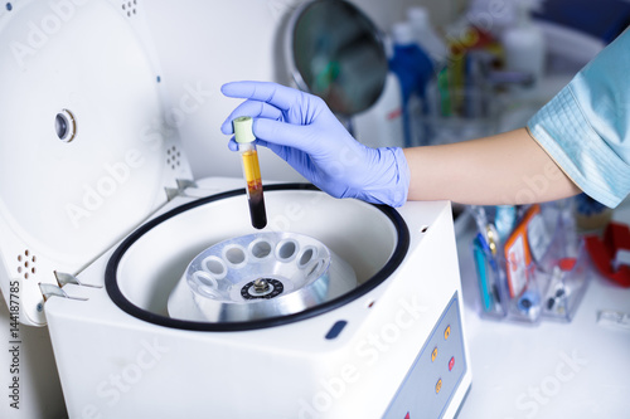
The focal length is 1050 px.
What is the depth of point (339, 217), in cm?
102.8
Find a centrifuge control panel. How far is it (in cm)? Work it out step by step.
Location: (434, 371)
Opposite edges: (411, 418), (456, 293)
Size in pixels = √((456 − 411)² + (418 − 293)²) = 133 px
Real size ≈ 11.9 cm
Depth = focal length × real size / size in pixels = 1050 × 11.9 / 133 = 93.9 cm
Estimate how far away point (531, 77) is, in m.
1.65
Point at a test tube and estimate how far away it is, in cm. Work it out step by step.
Location: (251, 170)
Opposite edges: (241, 117), (261, 228)
Size in pixels = √((261 − 241)² + (228 − 117)²) = 113 px
Real size ≈ 9.8 cm
Depth = focal length × real size / size in pixels = 1050 × 9.8 / 113 = 91.1 cm
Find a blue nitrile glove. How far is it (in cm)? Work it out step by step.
Location: (319, 142)
Opposite edges: (223, 87), (405, 195)
Size in pixels = √((405 − 223)² + (195 − 87)²) = 212 px
Real size ≈ 19.2 cm
Depth = focal length × real size / size in pixels = 1050 × 19.2 / 212 = 95.1 cm
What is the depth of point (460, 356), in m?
1.00
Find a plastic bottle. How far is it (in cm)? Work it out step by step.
Location: (411, 79)
Opposite edges: (405, 22), (416, 145)
Size in pixels = √((416 − 405)² + (145 − 22)²) = 123 px
Real size ≈ 18.5 cm
Depth = focal length × real size / size in pixels = 1050 × 18.5 / 123 = 157.9 cm
